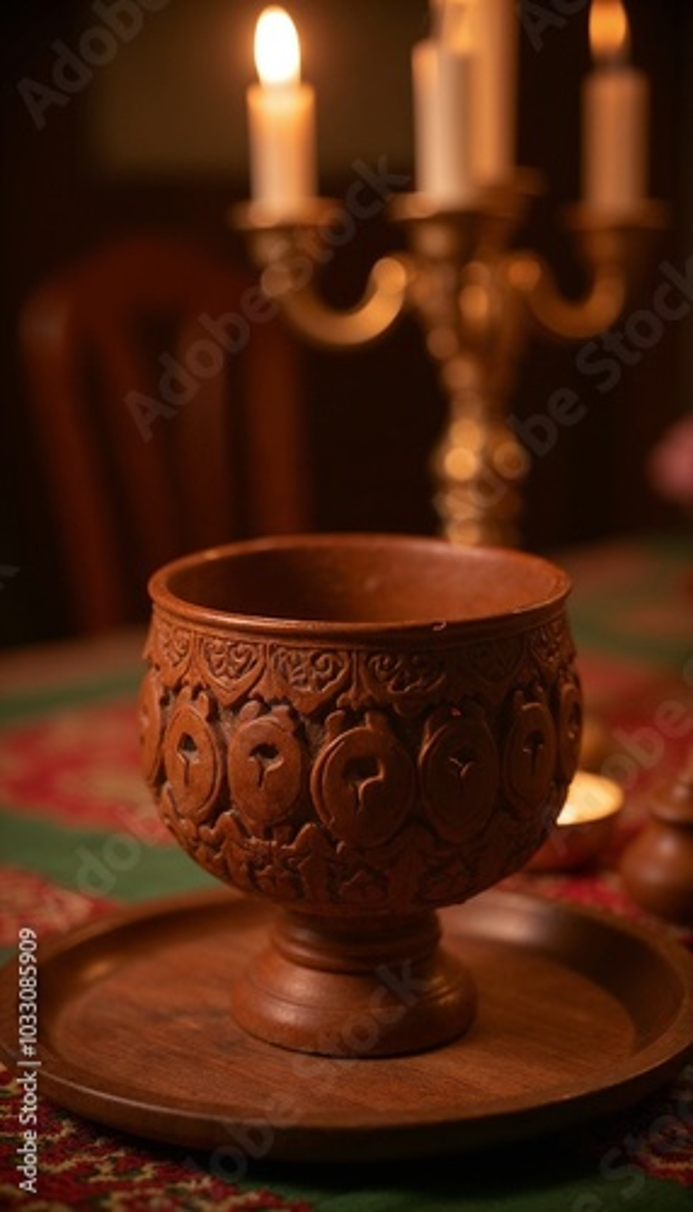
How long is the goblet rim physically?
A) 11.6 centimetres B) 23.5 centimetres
A
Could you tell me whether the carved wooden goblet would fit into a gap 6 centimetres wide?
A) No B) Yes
A
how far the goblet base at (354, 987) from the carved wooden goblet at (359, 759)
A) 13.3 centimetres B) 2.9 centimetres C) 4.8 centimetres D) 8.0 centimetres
D
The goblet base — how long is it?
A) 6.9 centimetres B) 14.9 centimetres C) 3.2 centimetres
A
